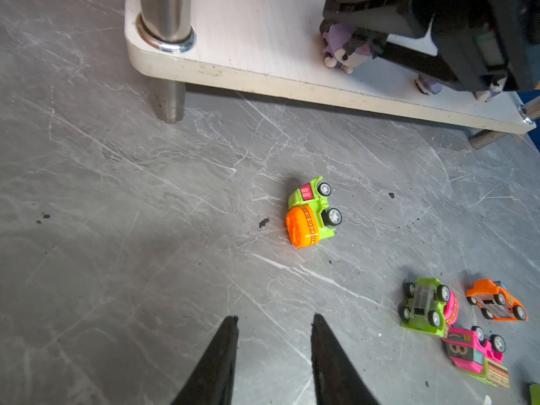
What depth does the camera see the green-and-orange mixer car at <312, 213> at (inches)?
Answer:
It's 6.8 inches away.
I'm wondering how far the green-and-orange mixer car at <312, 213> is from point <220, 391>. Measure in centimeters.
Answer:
Somewhere around 12.4 centimeters.
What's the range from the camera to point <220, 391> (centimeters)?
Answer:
Depth: 6.8 centimeters.
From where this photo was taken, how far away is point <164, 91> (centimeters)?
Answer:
It's 15.5 centimeters away.
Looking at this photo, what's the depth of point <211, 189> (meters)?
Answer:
Its depth is about 0.178 meters.
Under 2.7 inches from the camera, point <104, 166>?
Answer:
No
